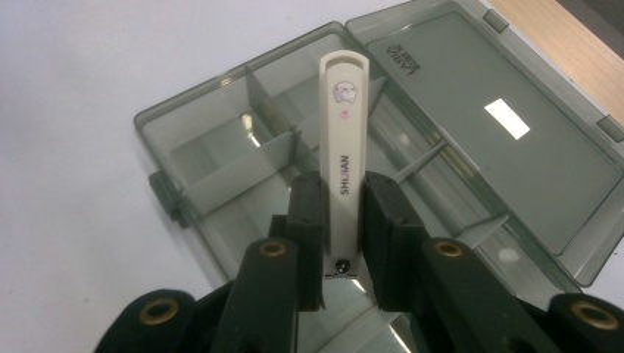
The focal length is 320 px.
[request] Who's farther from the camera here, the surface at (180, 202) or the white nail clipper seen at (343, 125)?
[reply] the surface at (180, 202)
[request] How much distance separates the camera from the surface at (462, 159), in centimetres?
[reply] 17.0cm
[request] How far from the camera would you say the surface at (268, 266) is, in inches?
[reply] 2.5in
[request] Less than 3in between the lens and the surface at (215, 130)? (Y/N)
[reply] N
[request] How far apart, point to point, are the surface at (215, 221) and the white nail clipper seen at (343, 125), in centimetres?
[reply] 12.4cm
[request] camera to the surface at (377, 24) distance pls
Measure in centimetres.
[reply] 22.2cm
